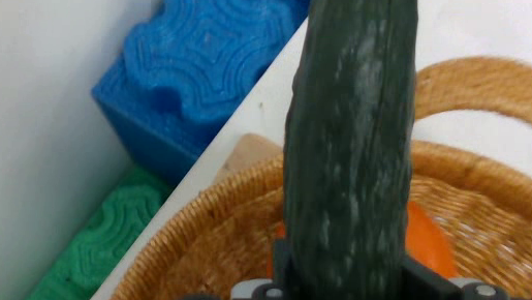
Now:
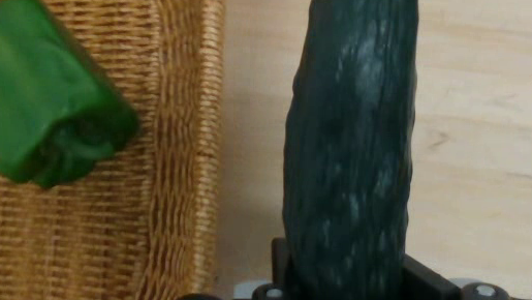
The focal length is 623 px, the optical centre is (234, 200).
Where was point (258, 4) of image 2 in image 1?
out of view
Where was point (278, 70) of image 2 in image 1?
out of view
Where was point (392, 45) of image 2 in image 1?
moved
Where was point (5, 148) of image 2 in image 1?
out of view
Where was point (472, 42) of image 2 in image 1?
out of view
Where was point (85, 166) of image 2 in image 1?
out of view
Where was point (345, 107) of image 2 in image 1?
moved
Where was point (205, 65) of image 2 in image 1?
out of view
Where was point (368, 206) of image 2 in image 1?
moved
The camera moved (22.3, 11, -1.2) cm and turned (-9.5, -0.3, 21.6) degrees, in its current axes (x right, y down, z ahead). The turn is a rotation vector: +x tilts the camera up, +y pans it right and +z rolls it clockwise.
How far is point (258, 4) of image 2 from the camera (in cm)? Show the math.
Same point in image 1: out of view, so can't triangulate
Depth by eye ≈ 33.6 cm
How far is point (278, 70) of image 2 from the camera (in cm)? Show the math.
Same point in image 1: out of view, so can't triangulate
Depth by eye ≈ 33.0 cm
